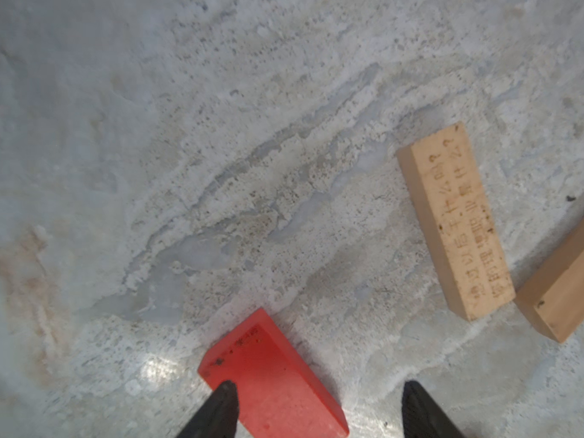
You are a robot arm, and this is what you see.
A ruler laid along the small natural-wood block at x=439, y=167 would read about 0.07 metres.
distance from the red block at x=291, y=416 to the small natural-wood block at x=439, y=167 is roughly 0.11 metres
The z-distance from the camera to the small natural-wood block at x=439, y=167 is 0.11 metres.
